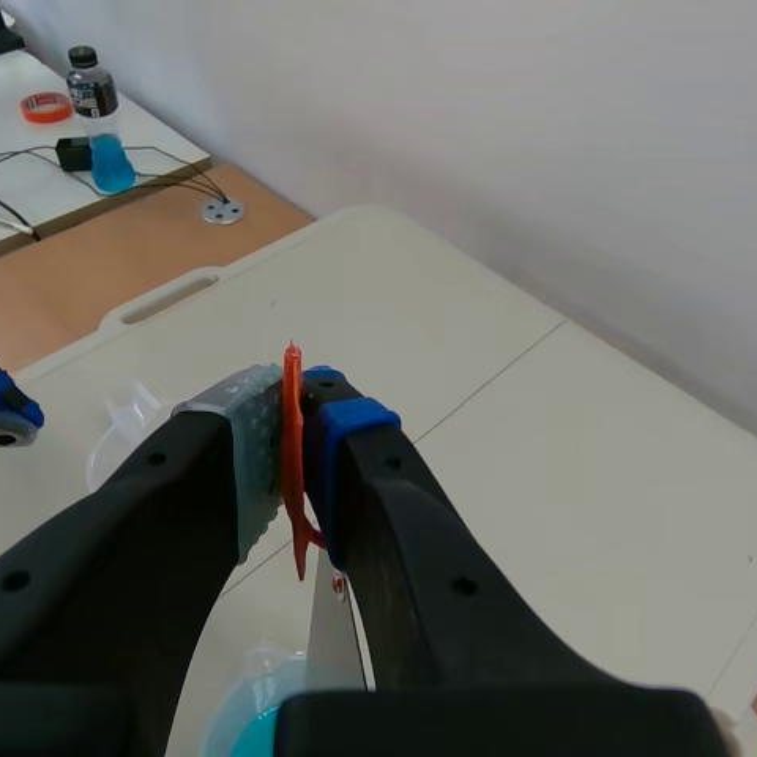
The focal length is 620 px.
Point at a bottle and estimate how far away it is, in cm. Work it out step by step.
Location: (89, 82)
Edges: (81, 46), (118, 191)
Size in pixels = √((118 − 81)² + (191 − 46)²) = 150 px
Real size ≈ 22.7 cm
Depth = focal length × real size ÷ size in pixels = 620 × 22.7 ÷ 150 = 93.8 cm
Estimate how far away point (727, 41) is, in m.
0.50
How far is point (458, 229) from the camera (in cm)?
82.1
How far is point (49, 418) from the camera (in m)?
0.49
